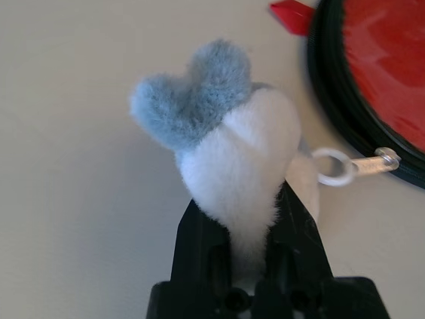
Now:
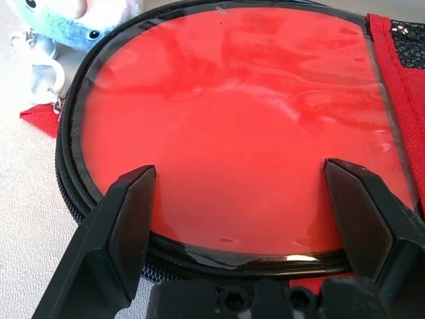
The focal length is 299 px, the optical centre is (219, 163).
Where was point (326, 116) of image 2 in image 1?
out of view
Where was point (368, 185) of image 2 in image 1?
on the gripper
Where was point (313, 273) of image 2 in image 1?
out of view
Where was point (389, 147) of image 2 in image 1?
out of view
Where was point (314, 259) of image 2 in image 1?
out of view
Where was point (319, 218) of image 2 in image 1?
out of view
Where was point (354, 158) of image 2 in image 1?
out of view
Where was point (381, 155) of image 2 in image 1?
out of view
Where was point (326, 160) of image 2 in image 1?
out of view
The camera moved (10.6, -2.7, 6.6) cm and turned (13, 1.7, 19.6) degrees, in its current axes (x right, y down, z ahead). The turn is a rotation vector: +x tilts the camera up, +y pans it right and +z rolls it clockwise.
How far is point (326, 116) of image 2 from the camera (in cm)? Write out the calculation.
In image 1: out of view, so can't triangulate
Depth ≈ 13.6 cm
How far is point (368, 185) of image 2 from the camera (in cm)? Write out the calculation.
In image 1: it moves with the camera, so can't triangulate
Depth ≈ 8.8 cm
